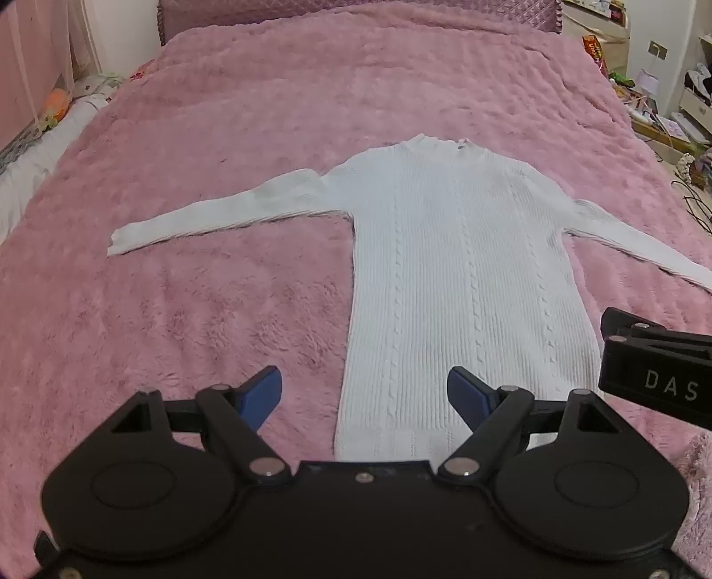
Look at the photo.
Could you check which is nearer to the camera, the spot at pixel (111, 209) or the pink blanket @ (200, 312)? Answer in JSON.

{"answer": "pink blanket @ (200, 312)"}

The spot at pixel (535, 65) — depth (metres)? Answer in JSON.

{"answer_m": 0.887}

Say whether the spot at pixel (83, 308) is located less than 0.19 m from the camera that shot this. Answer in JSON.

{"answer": false}

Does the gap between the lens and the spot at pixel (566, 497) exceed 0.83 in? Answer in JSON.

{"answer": true}

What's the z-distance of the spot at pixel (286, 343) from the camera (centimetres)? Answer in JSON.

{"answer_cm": 32.7}

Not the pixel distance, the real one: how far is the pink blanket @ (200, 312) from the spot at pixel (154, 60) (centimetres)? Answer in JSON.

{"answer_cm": 131.6}

